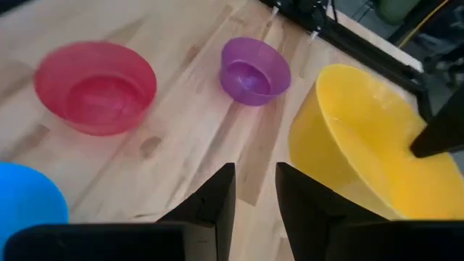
Question for the scene: gripper goes 20 inches ahead in its facing direction — is the purple bowl seen at 255,76 still beyond it?
=> No
Does the hand have to go higher or lower in its camera image to point at the blue bowl seen at 32,202?
=> down
how far left or right do the fingers have to go to be in line with the blue bowl seen at 32,202
In inches, please. Round it. Leave out the unit. Positive means right.
=> -8
How far in front of the end effector tip, along its axis, is the blue bowl seen at 32,202 (inches)? Round it. Leave out the unit.
=> 3
My fingers vs the yellow bowl seen at 357,127: how far apart, left to right (inches)? Round it. Leave out the unit. Count right as positive.
=> 4
